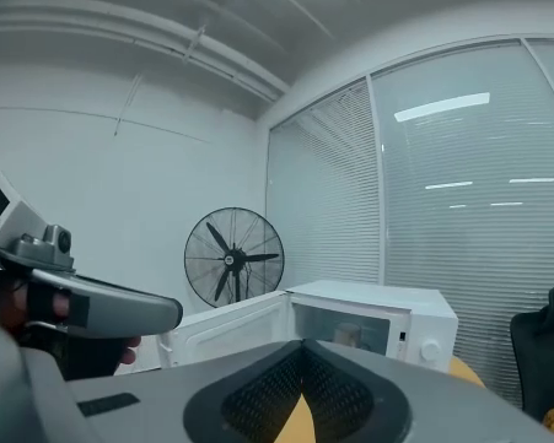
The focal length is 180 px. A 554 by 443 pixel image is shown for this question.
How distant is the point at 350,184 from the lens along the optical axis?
1.13 m

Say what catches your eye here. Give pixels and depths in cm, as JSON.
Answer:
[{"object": "cup", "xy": [347, 335], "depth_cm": 44.0}]

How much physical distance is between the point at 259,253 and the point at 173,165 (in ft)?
3.64

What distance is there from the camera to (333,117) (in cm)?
131.6

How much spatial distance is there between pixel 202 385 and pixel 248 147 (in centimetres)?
221.8

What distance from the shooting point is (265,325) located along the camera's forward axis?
431 mm

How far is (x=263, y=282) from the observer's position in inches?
55.21

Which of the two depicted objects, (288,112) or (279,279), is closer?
(279,279)

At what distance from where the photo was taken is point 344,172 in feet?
3.86

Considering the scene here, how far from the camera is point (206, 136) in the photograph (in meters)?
1.80

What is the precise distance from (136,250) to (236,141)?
1428 millimetres

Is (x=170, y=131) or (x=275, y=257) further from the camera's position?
(x=170, y=131)

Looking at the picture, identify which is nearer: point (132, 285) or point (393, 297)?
point (393, 297)

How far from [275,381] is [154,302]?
9.4 centimetres

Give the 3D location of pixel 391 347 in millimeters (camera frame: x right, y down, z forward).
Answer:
(254, 281, 309)

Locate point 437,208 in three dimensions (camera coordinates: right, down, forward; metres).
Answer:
(0.768, -0.092, 0.709)

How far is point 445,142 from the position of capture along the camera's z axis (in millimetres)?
706

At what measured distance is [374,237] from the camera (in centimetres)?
95.4
